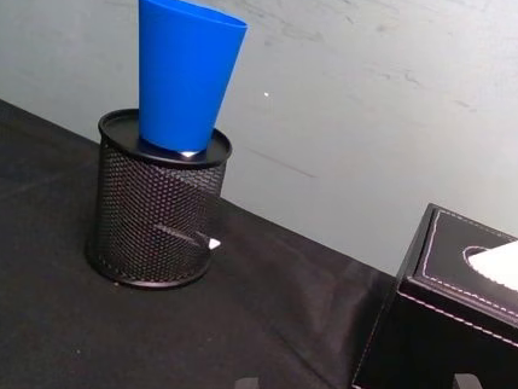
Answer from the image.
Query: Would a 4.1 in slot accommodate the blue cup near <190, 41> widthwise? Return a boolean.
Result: true
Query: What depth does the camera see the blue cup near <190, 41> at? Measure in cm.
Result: 25.8 cm
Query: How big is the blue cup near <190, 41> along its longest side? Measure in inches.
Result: 3.7 in
